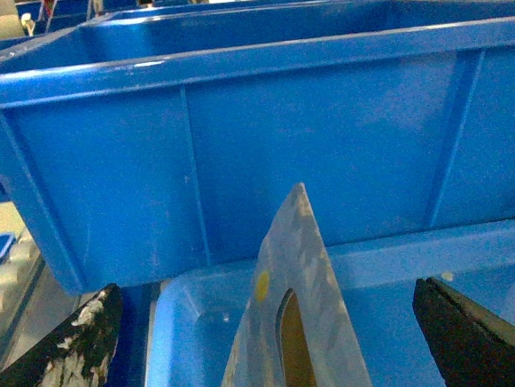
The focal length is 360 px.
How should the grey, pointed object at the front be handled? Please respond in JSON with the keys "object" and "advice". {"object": "grey, pointed object with an opening in its front", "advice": "Since its material is unclear, approach it slowly, grip its sides gently, and avoid pressing on its tip or striking the blue containers."}
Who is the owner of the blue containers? The photo does not show who owns the blue containers, so this cannot be determined.
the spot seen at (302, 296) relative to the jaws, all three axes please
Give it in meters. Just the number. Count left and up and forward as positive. -0.012, -0.012, +0.012
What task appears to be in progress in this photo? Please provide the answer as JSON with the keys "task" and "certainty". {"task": "handling a grey, pointed object near blue containers, possibly picking it up or putting it down", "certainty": "low"}
